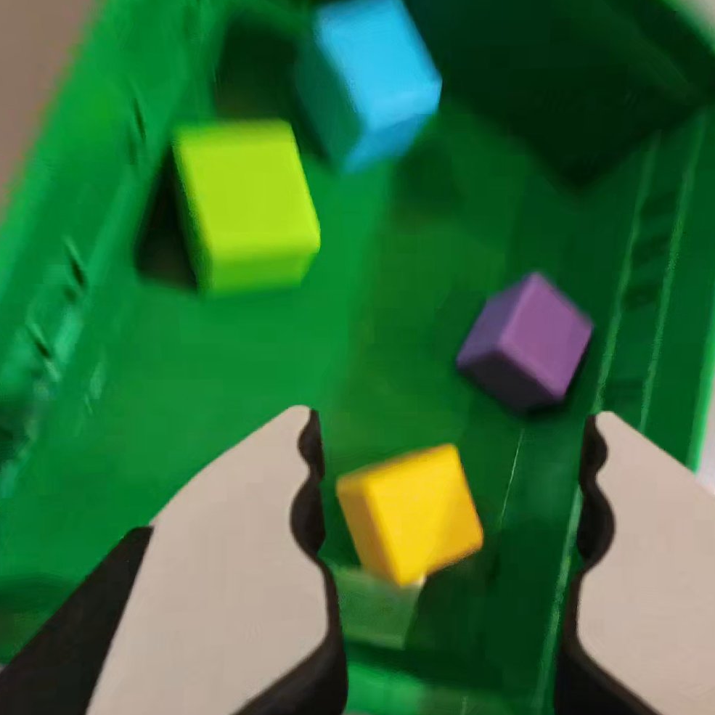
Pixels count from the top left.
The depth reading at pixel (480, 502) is 10.7 inches.
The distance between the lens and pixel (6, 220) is 5.7 inches.
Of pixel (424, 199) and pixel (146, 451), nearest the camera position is pixel (146, 451).
